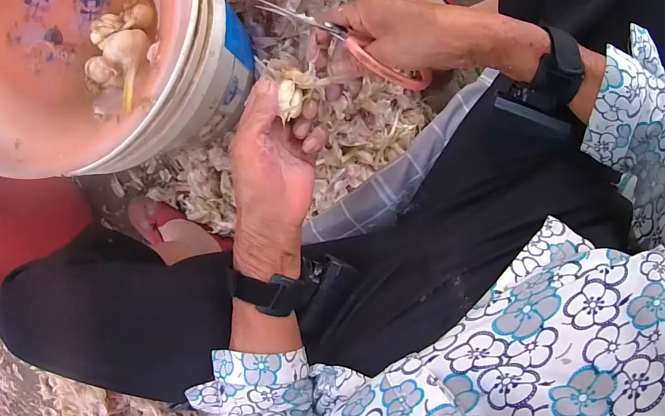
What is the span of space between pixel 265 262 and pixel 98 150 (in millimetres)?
177

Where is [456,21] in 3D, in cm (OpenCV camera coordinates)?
(8.6, -12.2, 22.7)

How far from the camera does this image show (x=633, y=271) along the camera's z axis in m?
0.17

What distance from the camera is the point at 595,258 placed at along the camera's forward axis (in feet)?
0.65

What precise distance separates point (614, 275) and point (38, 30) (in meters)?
0.56

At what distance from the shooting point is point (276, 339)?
0.950 ft

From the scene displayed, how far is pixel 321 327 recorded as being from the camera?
326 millimetres

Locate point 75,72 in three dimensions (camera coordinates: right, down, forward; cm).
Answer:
(-28.9, -14.6, 34.3)

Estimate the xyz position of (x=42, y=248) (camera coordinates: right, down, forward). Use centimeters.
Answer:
(-51.1, 9.1, 54.1)

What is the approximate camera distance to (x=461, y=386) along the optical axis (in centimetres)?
18.7

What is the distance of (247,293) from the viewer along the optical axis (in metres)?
0.29

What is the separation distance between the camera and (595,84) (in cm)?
21.5

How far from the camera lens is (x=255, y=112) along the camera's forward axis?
0.28 metres

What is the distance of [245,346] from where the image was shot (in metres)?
0.29

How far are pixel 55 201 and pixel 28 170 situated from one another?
0.44 meters

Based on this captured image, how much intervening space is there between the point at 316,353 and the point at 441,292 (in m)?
0.12
